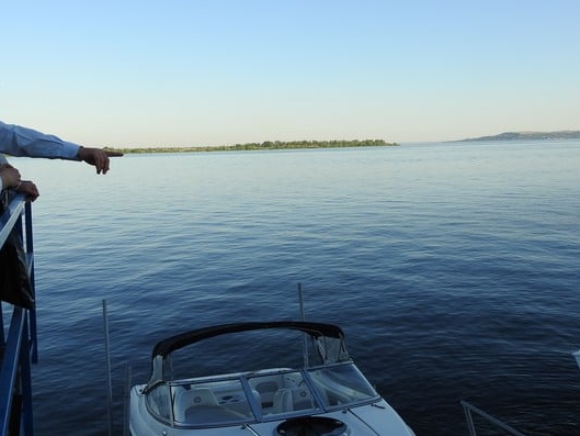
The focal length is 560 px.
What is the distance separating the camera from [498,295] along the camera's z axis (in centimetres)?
2135

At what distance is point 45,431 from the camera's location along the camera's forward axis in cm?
1187

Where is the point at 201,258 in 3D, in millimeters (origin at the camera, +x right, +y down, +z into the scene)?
(-4447, 2038, 27828)

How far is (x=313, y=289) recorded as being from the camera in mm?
21995

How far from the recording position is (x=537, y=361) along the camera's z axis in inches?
623

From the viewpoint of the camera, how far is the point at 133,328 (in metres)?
17.7

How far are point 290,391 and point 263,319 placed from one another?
462 inches

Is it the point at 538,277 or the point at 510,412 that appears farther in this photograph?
the point at 538,277

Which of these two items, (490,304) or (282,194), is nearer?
(490,304)

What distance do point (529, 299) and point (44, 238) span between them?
27288 mm

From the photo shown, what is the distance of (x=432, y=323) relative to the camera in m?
18.4

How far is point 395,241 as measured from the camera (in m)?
31.6

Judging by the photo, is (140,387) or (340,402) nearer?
(340,402)

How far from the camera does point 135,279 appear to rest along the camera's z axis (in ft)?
77.7

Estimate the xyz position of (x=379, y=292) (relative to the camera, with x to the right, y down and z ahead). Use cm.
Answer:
(341, 285, 2159)

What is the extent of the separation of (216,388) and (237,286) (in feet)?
50.3

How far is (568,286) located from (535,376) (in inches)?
359

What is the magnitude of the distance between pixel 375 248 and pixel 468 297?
8.95m

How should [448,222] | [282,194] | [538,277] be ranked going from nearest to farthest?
[538,277], [448,222], [282,194]

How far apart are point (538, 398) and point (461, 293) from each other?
25.5 ft

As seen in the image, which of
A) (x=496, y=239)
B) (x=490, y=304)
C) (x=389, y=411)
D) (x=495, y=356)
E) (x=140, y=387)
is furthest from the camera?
(x=496, y=239)

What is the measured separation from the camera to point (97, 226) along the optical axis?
39.3 m

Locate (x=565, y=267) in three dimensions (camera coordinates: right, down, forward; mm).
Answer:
(12255, 2219, 25728)
